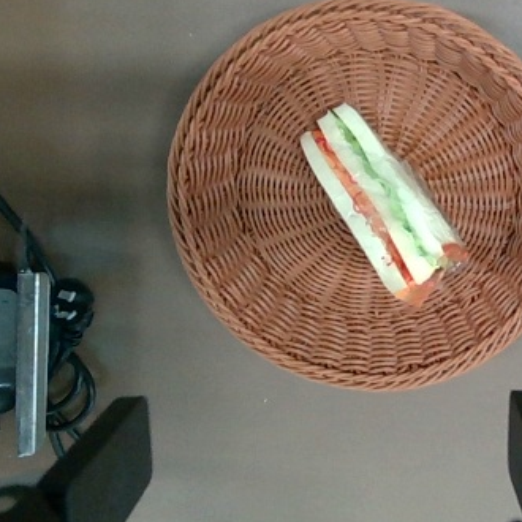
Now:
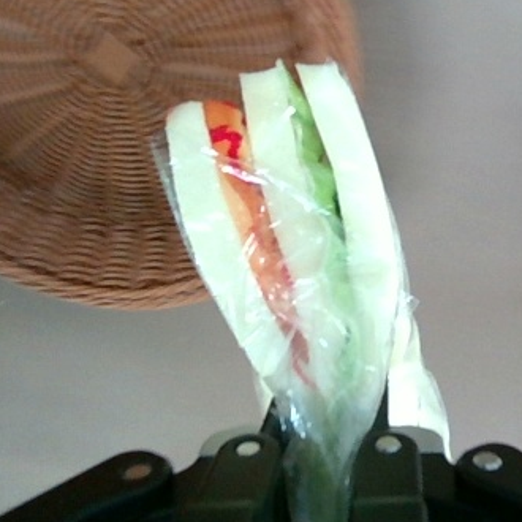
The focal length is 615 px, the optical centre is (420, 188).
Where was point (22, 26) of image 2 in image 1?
[304, 178]
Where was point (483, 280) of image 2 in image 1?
out of view
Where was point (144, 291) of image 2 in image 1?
[408, 374]
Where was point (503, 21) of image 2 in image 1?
out of view
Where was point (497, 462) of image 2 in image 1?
on the gripper
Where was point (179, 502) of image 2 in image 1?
on the gripper
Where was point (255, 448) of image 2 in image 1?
on the gripper
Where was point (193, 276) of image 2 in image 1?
[450, 357]
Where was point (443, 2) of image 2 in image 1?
out of view
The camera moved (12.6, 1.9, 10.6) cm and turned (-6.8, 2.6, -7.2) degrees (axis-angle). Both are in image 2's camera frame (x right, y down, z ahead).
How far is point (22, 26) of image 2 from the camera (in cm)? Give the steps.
Match in image 1: (304, 178)
Lens distortion: small
Without the rotation = (304, 178) rotated by (6.8, -2.6, 7.2) degrees = (280, 88)
Shift in x = 280 - 22 = 258 px
Pixels from centre = 280 - 420 = -140 px
Depth = (focal length * move right - pixels from centre * move ahead) / shift = (615 * 12.6 - (-140) * 10.6) / 258 = (7749 - (-1484)) / 258 = 9233 / 258 = 35.8 cm
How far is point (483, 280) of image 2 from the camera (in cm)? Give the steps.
Match in image 1: out of view, so can't triangulate
Estimated depth ≈ 43.0 cm
